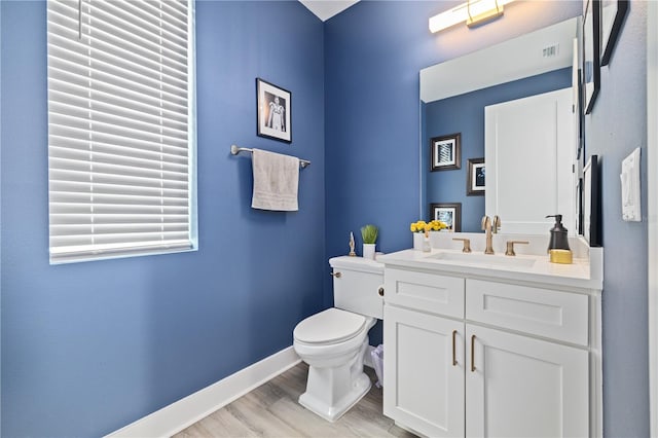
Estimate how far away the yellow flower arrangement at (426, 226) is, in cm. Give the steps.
Endpoints: (409, 227), (447, 225)
Actual size ≈ 22.7 cm
Size in the image = √((447 − 409)² + (227 − 225)²) = 38 px
Focal length ≈ 300 px
Distance = focal length × actual size / size in the image = 300 × 22.7 / 38 = 179.2 cm
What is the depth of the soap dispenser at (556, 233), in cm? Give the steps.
Endpoints: (555, 214), (558, 249)
Actual size ≈ 16.1 cm
Size in the image = √((558 − 555)² + (249 − 214)²) = 35 px
Distance = focal length × actual size / size in the image = 300 × 16.1 / 35 = 138.0 cm
